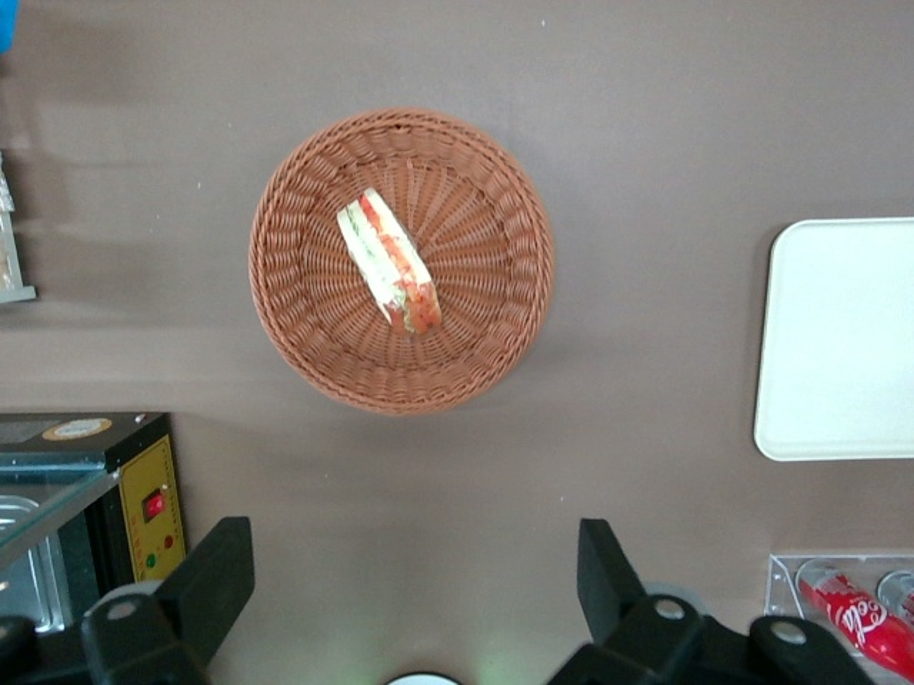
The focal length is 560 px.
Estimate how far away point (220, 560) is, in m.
0.129
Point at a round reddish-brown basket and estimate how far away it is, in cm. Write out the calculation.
Location: (286, 287)
Edges: (378, 112), (424, 411)
Span in the image = sqrt((424 - 378)**2 + (411 - 112)**2) = 303 px
Actual span ~ 28.8 cm
Distance from the camera = focal length * actual span / span in the image = 560 * 28.8 / 303 = 53.2 cm
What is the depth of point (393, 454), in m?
0.635
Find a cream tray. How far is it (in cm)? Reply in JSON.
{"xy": [841, 344], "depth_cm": 60.0}
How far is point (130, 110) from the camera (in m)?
0.559
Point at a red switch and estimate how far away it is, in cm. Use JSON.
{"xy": [154, 504], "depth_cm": 58.6}
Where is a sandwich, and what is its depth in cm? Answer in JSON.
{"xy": [387, 263], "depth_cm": 48.2}
